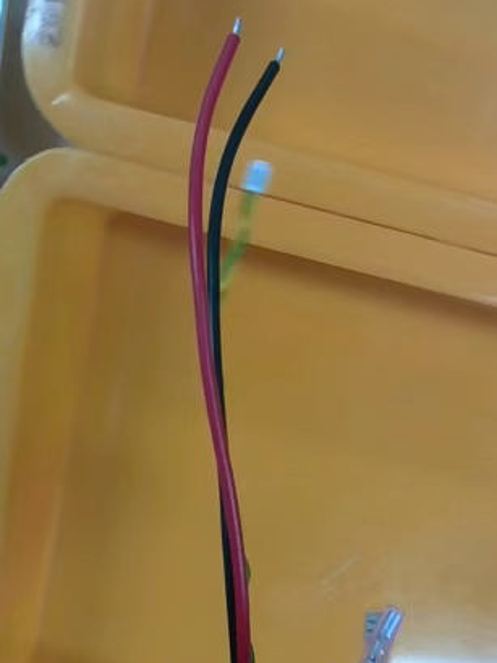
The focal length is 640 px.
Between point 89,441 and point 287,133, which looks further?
point 89,441

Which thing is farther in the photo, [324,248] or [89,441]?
[89,441]

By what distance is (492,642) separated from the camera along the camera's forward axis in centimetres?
29.9

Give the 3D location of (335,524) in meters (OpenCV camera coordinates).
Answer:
(0.041, 0.090, 0.292)

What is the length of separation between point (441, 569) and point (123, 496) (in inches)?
6.07

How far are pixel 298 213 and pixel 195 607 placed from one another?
0.204 metres

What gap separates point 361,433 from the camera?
0.927 ft

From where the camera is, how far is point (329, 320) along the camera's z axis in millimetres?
274

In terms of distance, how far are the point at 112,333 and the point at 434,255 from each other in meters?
0.143

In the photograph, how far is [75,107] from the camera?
200 millimetres

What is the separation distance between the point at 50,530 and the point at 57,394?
7.9 cm

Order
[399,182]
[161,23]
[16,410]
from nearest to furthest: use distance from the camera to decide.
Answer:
[399,182], [16,410], [161,23]

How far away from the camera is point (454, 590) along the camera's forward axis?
29.4cm

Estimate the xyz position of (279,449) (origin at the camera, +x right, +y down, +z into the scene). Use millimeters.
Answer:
(14, 54, 286)

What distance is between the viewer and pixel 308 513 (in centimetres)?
29.1

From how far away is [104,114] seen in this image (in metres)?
0.200

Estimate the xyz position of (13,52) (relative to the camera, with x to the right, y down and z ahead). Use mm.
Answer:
(-92, -109, 261)

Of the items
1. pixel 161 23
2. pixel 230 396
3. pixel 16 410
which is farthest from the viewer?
pixel 230 396

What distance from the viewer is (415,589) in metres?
0.295

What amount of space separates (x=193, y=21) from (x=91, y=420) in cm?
17.0

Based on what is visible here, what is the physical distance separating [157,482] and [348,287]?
4.88 inches

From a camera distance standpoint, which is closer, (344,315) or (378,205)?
(378,205)

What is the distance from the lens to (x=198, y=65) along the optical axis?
259 millimetres
